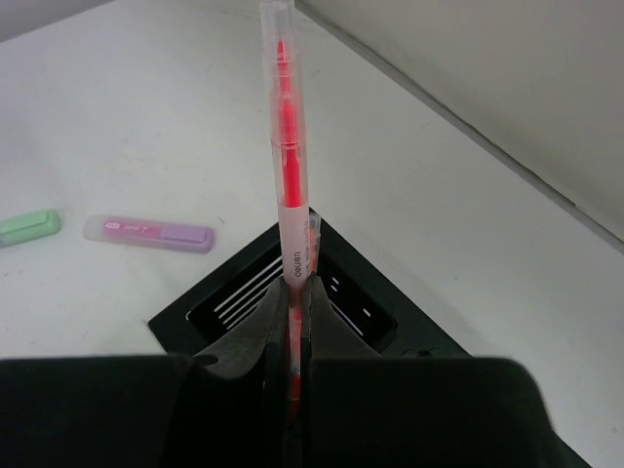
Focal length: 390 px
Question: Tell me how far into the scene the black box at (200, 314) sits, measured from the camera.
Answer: ~198mm

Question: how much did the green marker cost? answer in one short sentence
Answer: i can't tell its price from a photo.

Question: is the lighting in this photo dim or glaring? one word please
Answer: dim

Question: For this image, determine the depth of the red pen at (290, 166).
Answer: ~111mm

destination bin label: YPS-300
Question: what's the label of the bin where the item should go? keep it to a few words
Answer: bin YPS-300

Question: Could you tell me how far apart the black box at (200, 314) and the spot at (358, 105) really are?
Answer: ~330mm

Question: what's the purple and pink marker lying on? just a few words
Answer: a white surface

